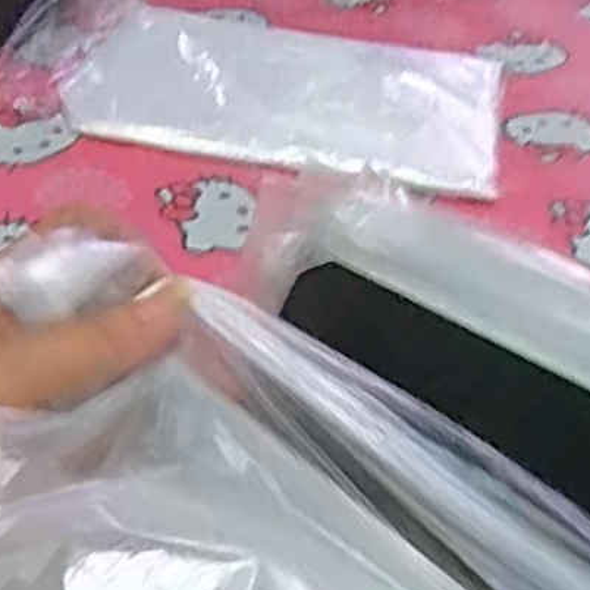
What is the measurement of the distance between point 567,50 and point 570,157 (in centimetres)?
18.2

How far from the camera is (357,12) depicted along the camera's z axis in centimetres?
91.1

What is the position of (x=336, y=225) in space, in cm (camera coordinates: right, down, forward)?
(1.6, -2.7, 35.1)

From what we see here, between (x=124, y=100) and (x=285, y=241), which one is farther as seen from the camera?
(x=124, y=100)

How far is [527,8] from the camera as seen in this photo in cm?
91.8

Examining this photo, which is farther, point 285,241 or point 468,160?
point 468,160

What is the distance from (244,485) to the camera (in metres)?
0.24

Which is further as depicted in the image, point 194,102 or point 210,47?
point 210,47

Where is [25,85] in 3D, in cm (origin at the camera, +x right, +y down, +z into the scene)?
(-21.0, -16.3, 70.4)

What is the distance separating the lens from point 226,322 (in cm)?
25.9

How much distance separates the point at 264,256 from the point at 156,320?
0.11 metres

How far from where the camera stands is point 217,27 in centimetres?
82.3

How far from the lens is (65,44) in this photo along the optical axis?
0.78 m

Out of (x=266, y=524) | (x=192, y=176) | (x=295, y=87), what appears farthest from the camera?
(x=295, y=87)

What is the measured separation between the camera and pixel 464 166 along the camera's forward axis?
0.67 m

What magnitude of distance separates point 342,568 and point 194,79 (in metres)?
0.57

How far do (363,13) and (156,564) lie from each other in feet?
2.62

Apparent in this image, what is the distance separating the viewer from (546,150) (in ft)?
2.37

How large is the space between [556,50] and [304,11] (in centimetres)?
24.7

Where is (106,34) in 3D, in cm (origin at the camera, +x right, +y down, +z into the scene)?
(-16.5, -22.8, 79.0)

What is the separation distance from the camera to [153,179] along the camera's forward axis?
25.82 inches

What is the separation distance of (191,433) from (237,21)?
652mm

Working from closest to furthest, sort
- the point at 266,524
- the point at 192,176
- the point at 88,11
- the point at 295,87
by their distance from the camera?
1. the point at 266,524
2. the point at 192,176
3. the point at 295,87
4. the point at 88,11
